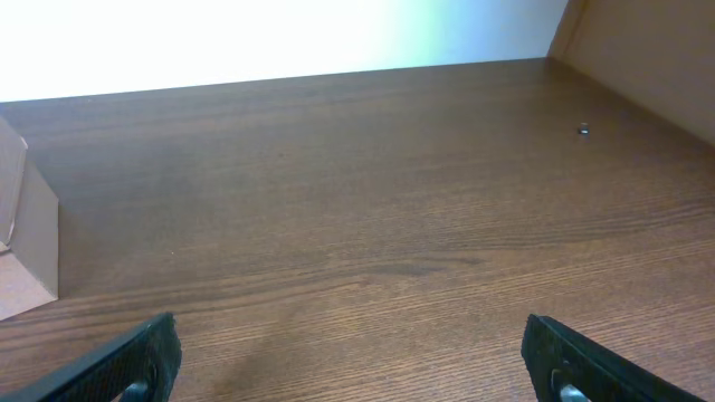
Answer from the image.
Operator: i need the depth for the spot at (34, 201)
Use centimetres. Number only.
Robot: 28.9
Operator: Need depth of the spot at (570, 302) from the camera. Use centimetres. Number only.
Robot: 27.3
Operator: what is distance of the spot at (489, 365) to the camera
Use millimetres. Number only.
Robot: 236
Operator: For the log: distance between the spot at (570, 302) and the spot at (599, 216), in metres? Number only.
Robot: 0.121
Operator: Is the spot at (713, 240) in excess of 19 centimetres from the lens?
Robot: Yep
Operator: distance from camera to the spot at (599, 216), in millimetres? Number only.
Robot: 348
